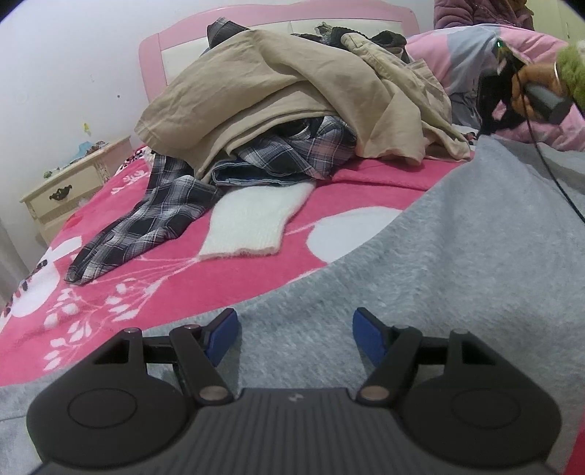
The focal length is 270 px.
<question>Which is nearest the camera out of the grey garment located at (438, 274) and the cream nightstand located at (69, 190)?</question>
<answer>grey garment</answer>
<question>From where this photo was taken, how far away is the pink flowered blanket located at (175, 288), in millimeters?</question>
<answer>214</answer>
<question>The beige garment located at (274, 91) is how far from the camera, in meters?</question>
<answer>0.301</answer>
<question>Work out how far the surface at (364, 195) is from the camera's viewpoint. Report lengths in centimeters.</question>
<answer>29.5</answer>
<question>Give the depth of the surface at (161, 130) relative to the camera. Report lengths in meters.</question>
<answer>0.302</answer>
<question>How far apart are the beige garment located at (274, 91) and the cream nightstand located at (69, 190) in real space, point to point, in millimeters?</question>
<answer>1104</answer>
